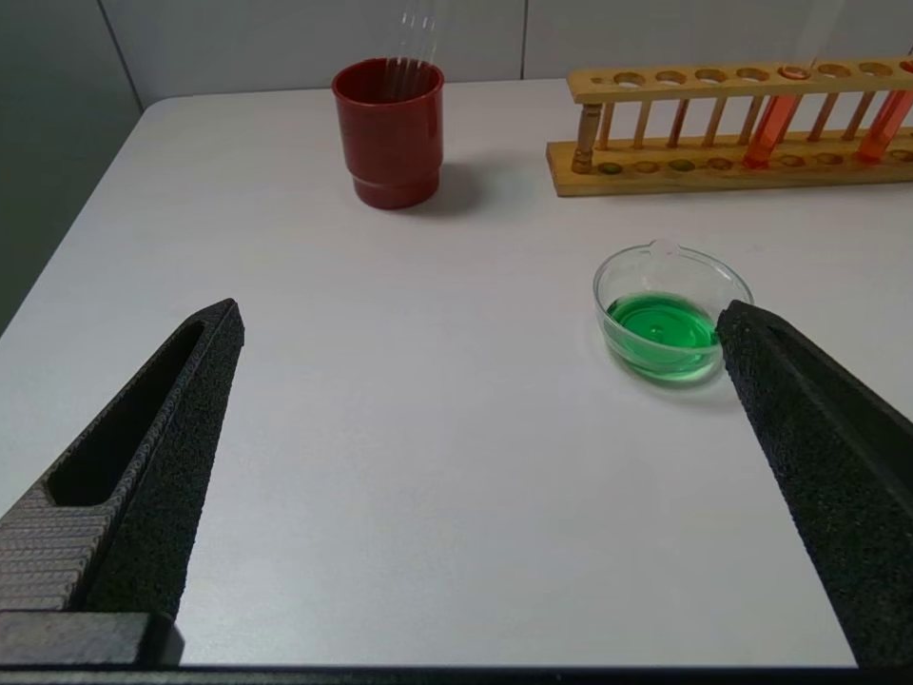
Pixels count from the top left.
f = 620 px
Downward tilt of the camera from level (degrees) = 47
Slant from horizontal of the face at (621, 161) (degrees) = 1
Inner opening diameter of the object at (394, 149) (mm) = 74
